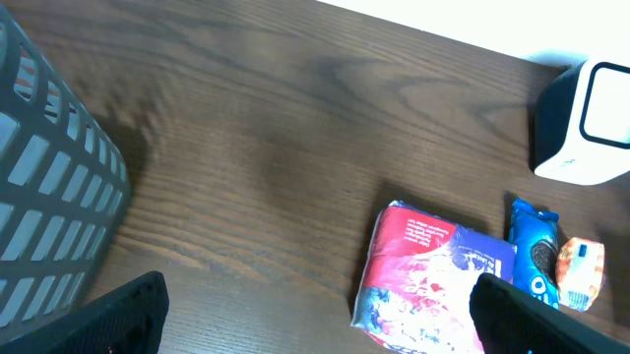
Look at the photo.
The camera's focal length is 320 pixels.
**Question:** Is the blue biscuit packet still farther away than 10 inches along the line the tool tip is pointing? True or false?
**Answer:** False

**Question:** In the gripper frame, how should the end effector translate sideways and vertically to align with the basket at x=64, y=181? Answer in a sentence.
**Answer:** It's 7.0 inches left and 1.1 inches down.

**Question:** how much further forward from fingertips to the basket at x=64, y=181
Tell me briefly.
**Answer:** About 5.1 inches, forward only.

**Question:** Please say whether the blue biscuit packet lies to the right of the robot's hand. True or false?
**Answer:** True

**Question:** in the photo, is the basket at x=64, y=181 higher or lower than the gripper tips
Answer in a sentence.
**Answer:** In the photo, the basket at x=64, y=181 appears higher than the gripper tips.

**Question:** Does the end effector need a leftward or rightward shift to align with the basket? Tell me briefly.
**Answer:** Left, as far as I can tell.

